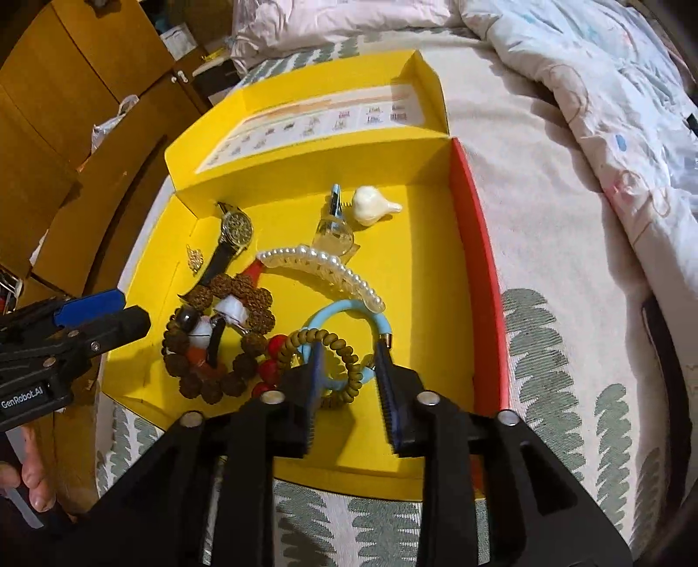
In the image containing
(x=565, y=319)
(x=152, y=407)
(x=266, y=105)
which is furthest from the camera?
(x=266, y=105)

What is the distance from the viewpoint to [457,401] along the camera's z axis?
14.7 centimetres

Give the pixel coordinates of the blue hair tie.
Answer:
(345, 312)

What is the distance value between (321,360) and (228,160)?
274 mm

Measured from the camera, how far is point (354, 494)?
0.095 meters

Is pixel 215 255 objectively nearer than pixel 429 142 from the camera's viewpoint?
No

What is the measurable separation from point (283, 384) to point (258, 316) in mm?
112

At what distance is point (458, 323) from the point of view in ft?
0.560

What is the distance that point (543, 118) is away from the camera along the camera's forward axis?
23.7cm

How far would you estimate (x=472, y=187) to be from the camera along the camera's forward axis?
0.526 ft

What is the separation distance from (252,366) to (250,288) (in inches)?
2.36

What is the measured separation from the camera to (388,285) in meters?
0.198

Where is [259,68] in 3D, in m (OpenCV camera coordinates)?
(-0.251, -0.626, 0.584)

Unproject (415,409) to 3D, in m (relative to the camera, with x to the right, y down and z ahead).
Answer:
(0.022, 0.041, 0.076)

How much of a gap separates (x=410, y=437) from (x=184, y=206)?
35.4 cm

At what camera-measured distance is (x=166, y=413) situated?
0.636 feet

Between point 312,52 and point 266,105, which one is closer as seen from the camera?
point 266,105

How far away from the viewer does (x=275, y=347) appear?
179 millimetres
